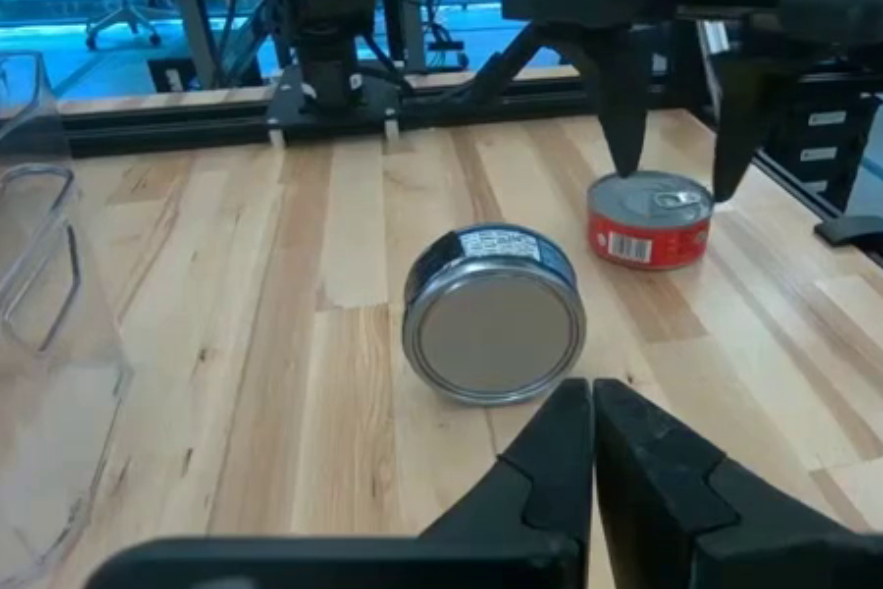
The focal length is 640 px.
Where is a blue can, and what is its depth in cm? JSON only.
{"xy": [491, 313], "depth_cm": 27.9}
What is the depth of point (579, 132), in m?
0.621
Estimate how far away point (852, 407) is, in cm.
31.2
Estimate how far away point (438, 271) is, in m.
0.272
